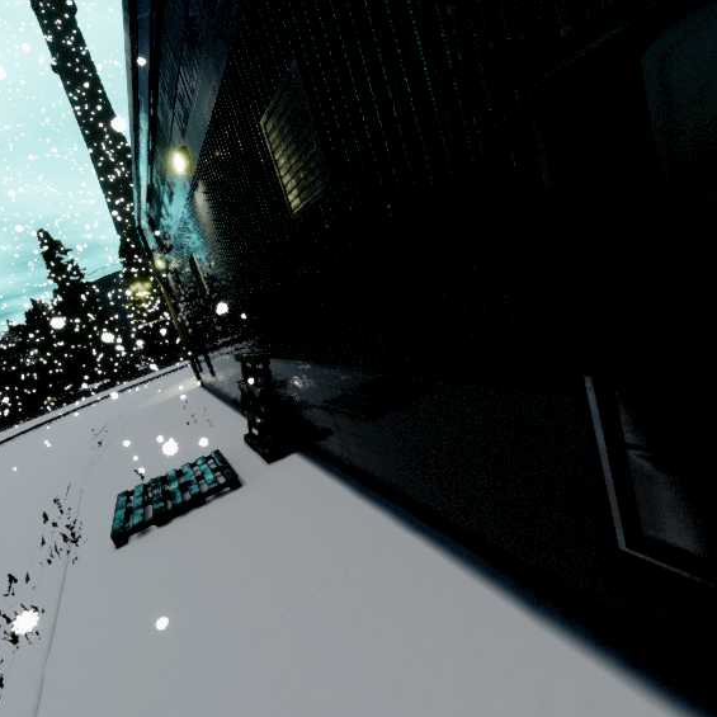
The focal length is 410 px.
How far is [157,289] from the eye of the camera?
5518 centimetres

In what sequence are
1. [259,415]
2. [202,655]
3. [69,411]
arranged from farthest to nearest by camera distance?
[69,411] → [259,415] → [202,655]

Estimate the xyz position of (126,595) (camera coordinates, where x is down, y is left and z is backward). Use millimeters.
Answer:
(2746, 2693, -4540)

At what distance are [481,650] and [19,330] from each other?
8292 cm

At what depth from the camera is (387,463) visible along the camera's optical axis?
453cm

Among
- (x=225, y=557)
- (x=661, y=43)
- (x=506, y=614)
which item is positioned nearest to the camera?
(x=661, y=43)

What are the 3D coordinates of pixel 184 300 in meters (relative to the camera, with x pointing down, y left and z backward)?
(-2.06, 6.21, -14.20)

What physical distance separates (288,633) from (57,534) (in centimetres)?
582

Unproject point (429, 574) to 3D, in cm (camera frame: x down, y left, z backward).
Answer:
(188, -61, -354)

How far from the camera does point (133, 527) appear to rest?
5825mm

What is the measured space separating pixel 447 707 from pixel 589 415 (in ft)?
6.44

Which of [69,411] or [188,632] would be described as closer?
[188,632]

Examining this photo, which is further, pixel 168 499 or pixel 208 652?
pixel 168 499

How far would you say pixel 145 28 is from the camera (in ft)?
21.2

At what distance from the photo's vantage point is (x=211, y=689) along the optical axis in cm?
304

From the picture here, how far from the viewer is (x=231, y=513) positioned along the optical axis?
5.76m

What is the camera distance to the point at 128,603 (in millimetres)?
4381

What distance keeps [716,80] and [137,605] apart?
5.89 metres

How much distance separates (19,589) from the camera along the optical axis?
597cm

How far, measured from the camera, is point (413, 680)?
2.68 metres

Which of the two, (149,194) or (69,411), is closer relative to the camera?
(149,194)

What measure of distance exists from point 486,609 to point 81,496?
8986 millimetres

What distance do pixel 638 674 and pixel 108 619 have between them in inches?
189
